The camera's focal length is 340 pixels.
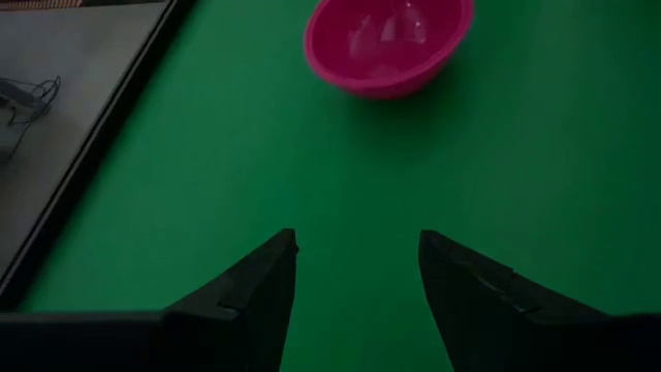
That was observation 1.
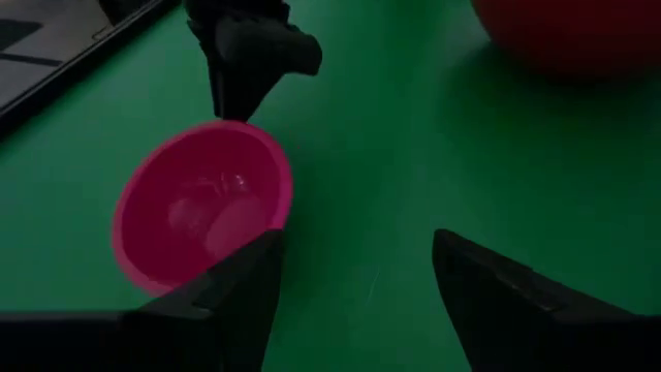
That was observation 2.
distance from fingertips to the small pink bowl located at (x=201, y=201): 175 mm.
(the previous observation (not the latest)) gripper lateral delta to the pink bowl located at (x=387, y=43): Right: 35 mm.
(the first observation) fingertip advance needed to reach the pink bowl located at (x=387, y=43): 208 mm.
